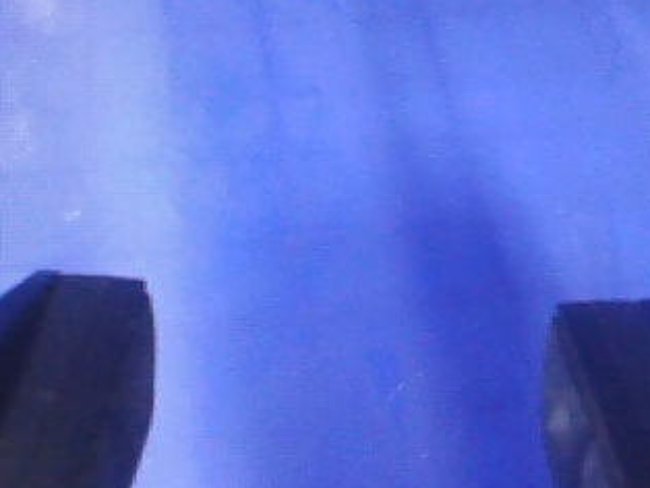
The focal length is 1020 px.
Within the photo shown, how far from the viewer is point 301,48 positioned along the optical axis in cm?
36.4

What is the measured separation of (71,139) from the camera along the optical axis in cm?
33.4

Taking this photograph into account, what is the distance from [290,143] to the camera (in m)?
0.342

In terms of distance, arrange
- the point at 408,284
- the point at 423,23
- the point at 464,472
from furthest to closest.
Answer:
the point at 423,23 > the point at 408,284 > the point at 464,472

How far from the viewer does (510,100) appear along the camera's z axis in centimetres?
35.9

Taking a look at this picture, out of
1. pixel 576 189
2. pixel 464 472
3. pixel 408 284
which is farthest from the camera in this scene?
pixel 576 189

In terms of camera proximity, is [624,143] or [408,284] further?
[624,143]

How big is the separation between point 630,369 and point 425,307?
0.216 metres

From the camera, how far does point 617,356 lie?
0.101m

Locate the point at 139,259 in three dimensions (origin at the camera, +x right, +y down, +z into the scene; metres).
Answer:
(-0.056, 0.004, 0.315)

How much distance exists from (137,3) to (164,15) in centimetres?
1.1

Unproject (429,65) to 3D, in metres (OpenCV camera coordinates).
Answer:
(0.038, -0.065, 0.365)

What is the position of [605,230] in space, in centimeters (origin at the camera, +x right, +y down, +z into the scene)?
(9.1, -0.5, 33.4)

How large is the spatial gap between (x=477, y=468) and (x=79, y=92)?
177mm

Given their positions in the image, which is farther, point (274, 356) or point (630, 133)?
point (630, 133)

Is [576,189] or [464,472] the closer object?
[464,472]

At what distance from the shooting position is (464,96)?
359 millimetres

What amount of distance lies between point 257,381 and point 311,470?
2.9 centimetres

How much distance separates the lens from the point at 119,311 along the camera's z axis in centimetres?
10.5

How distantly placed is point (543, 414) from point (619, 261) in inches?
8.82

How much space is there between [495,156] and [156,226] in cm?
11.6

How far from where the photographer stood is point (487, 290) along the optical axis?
1.048 feet

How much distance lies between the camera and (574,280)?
32.3 centimetres
